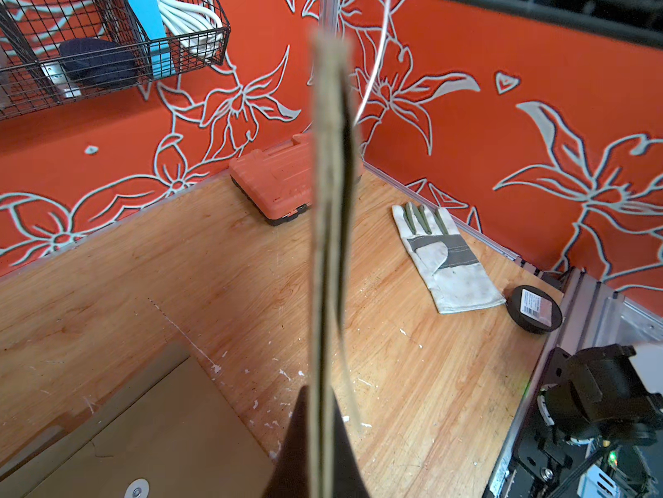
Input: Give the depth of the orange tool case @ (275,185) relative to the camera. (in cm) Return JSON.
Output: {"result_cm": 57.9}
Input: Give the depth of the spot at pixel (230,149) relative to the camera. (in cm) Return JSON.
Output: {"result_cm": 68.3}
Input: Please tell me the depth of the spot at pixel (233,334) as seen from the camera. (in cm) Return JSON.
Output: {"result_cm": 43.9}
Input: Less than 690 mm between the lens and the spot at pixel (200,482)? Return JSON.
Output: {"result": true}
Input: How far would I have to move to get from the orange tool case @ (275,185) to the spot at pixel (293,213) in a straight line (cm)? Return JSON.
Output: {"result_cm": 6.8}
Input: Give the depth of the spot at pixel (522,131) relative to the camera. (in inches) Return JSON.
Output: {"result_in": 21.8}
